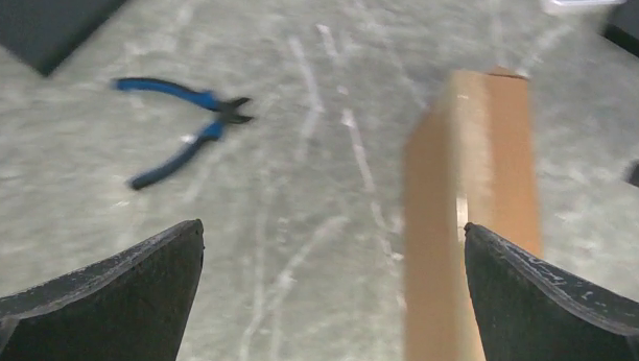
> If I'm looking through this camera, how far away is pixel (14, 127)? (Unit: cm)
approximately 49.0 cm
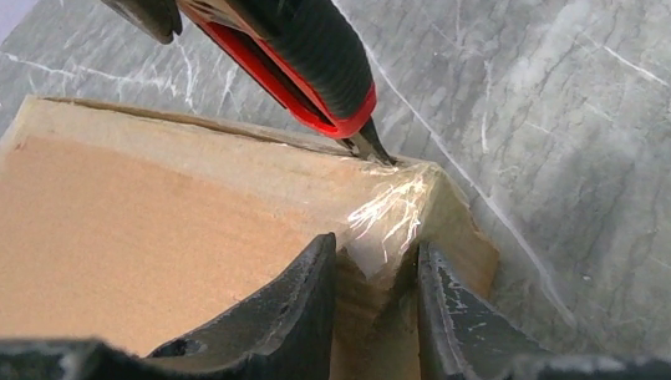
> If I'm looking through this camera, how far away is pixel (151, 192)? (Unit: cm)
approximately 21.0 cm
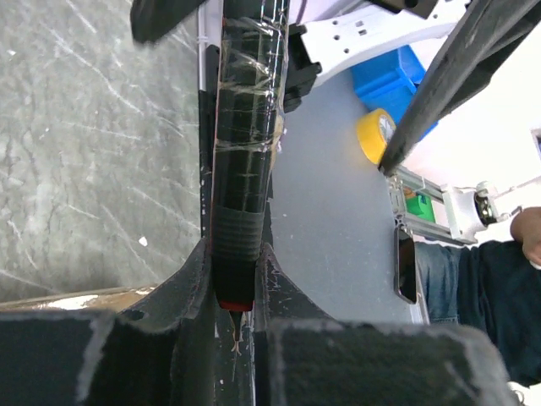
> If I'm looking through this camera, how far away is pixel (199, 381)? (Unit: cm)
approximately 7.6 cm
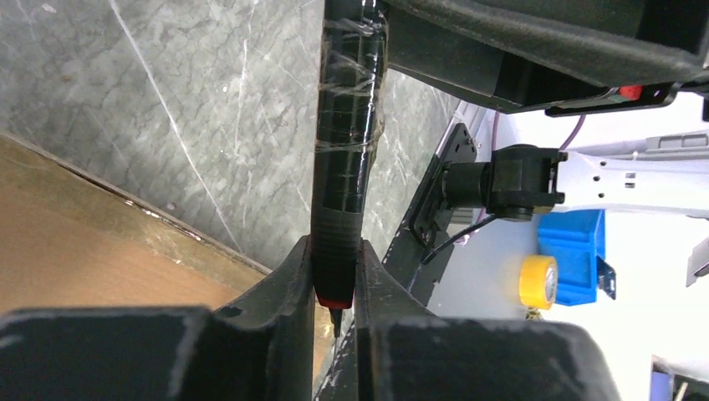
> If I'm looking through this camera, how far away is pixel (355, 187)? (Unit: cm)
approximately 10.6 cm
